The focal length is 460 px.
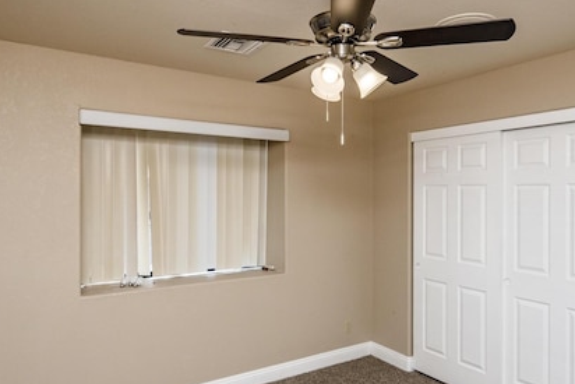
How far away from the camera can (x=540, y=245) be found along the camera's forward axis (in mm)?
2903

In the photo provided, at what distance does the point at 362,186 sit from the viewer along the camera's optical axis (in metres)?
4.14

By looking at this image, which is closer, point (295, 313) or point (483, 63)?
point (483, 63)

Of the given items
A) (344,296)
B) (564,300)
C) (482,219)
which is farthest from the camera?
(344,296)

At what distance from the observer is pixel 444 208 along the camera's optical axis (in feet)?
11.6

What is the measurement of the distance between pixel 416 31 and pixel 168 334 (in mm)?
2553

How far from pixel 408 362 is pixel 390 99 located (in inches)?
89.3

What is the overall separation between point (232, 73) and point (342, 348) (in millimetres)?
2481

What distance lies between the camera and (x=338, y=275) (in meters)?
3.98

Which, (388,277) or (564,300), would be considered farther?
(388,277)

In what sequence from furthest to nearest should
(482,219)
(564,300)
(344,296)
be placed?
1. (344,296)
2. (482,219)
3. (564,300)

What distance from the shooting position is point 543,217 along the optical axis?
9.47ft

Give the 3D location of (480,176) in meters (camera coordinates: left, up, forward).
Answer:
(-1.40, 0.11, 3.25)

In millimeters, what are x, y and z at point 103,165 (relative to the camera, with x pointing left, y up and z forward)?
(1262, 175, 3237)

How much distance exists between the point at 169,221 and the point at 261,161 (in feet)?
3.06

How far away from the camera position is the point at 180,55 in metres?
2.95

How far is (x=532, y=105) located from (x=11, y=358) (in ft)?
11.6

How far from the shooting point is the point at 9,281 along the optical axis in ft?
8.76

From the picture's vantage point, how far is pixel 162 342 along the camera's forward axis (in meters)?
3.14

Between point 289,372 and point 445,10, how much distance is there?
112 inches

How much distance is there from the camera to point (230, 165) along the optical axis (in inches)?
148

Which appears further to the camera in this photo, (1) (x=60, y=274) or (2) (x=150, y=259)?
(2) (x=150, y=259)

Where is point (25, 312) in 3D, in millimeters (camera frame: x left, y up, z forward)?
(1530, -709, 2705)
